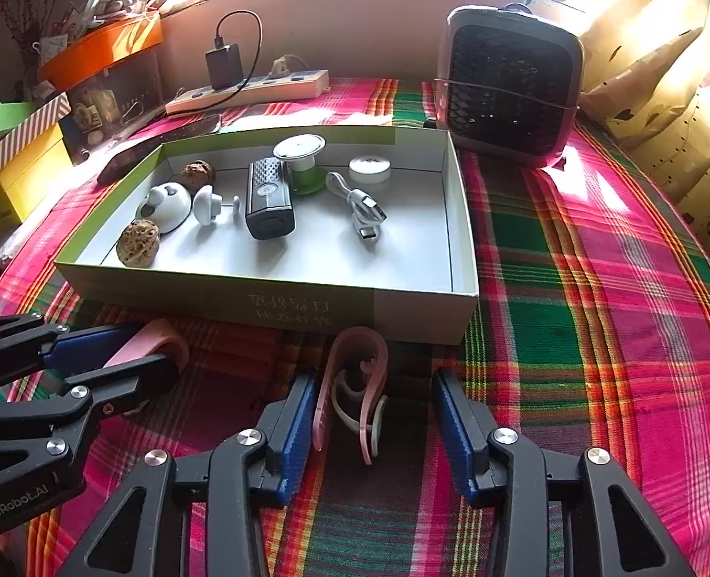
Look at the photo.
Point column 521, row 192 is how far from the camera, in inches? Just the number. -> 8.2
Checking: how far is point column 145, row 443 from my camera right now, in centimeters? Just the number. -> 10.9
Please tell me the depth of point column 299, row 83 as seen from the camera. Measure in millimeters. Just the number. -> 353
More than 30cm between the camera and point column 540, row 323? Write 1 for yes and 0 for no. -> 0
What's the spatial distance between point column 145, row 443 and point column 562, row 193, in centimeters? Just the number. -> 31.3
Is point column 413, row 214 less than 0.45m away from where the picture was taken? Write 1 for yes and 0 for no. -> 1
